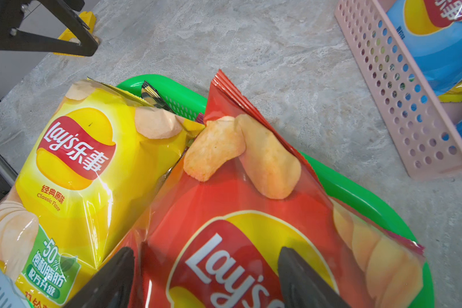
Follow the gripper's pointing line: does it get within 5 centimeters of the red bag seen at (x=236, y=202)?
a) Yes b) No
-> a
